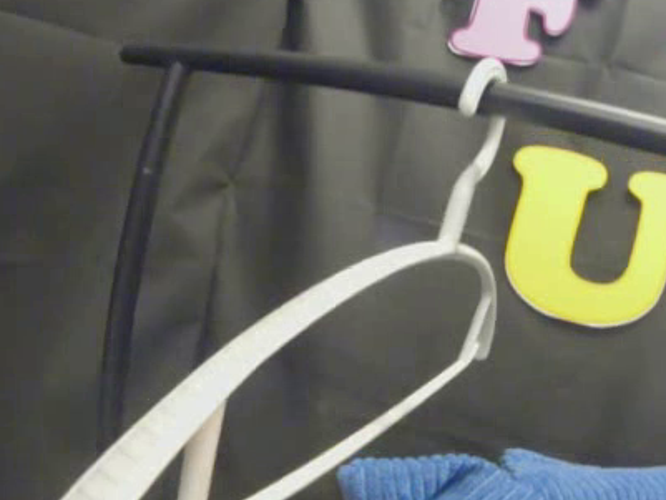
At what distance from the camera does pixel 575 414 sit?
737 millimetres

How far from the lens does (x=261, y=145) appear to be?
947 mm

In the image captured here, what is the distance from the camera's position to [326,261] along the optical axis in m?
0.885

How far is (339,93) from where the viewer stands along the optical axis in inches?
36.24

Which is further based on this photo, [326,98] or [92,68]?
[326,98]

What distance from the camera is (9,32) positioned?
0.582 meters

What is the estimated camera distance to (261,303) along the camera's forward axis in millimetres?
893

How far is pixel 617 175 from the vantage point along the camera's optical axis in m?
0.797

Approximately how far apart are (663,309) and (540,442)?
1.034 ft

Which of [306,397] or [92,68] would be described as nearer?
[92,68]

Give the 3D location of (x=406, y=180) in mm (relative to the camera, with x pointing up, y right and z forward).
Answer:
(136, 124, 893)

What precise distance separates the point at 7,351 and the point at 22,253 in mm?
161

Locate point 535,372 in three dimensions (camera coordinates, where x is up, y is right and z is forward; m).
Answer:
(-0.225, 0.318, 0.776)

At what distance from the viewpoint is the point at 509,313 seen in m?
0.814

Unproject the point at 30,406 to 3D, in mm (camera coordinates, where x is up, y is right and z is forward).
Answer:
(-265, -463, 673)

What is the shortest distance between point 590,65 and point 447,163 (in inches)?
13.94

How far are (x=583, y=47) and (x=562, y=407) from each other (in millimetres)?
739

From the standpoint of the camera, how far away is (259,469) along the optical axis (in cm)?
82.7

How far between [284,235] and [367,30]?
1.608ft

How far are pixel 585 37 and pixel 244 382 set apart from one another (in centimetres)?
94.8

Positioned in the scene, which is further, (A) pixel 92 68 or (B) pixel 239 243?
(B) pixel 239 243
